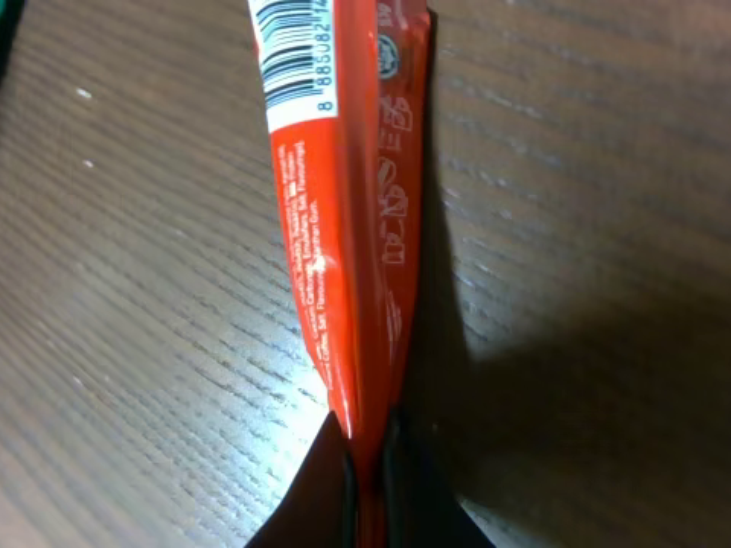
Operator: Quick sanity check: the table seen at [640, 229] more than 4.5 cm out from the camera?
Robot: Yes
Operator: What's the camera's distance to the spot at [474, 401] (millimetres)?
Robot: 92 mm
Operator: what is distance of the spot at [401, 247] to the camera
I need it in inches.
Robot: 3.5 in
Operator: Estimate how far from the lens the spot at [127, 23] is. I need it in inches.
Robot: 4.7 in
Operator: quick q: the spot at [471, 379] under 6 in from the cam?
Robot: Yes
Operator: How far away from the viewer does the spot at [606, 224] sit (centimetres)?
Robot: 8.2 cm
